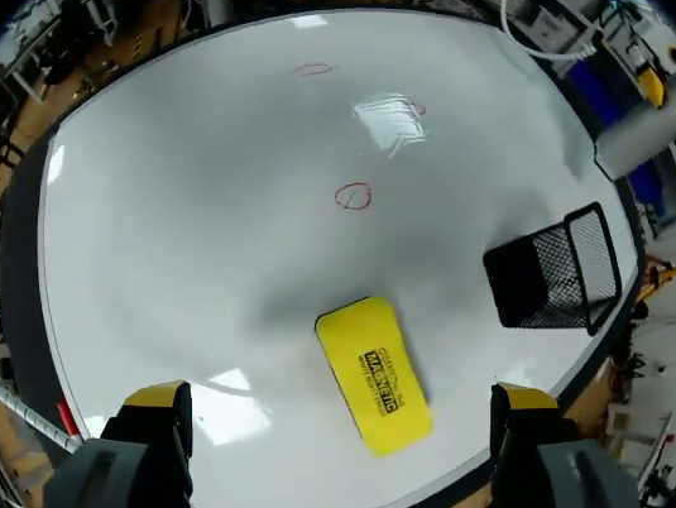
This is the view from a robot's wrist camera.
[request] Quick sanity check: the spot at x=178, y=292 more than 9 centimeters out from the camera? Answer yes or no.
[reply] yes
[request] Quick sanity check: the spot at x=430, y=193 more than 9.2 centimeters out from the camera? Answer yes or no.
[reply] yes
[request] Quick sanity check: the spot at x=370, y=375 more than 20 centimeters out from the camera? Answer yes or no.
[reply] no
[request] Quick sanity check: the spot at x=388, y=458 more than 7.2 centimeters out from the camera? Answer yes or no.
[reply] yes
[request] Quick sanity check: the spot at x=202, y=138 more than 32 centimeters out from the camera? Answer yes or no.
[reply] no
[request] Quick sanity check: the spot at x=248, y=248 more than 10 centimeters out from the camera? Answer yes or no.
[reply] yes
